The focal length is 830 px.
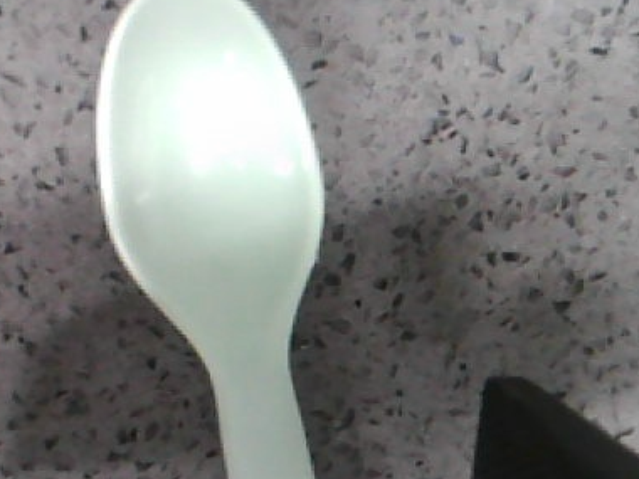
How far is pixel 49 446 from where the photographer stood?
5.50 inches

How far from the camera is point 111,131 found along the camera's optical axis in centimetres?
12.4

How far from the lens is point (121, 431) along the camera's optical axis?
142 mm

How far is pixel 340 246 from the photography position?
14.5cm

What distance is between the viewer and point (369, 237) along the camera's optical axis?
145 mm

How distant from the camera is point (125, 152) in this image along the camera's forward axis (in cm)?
12.5

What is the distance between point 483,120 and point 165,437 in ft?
0.253

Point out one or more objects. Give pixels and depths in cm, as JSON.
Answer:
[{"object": "spoon", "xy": [214, 200], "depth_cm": 12.9}]

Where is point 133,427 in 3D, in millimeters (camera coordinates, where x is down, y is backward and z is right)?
(33, -142, -32)

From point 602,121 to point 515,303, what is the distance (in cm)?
3.5

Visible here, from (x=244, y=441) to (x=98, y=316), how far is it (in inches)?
1.26

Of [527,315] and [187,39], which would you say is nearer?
[187,39]

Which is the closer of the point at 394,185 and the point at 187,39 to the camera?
the point at 187,39

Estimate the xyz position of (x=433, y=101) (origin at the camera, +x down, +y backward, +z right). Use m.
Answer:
(-0.023, -0.144, 0.019)

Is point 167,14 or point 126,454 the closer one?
point 167,14

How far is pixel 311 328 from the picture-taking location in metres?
0.146

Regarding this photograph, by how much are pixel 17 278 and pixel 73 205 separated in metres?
0.015

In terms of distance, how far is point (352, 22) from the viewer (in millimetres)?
139
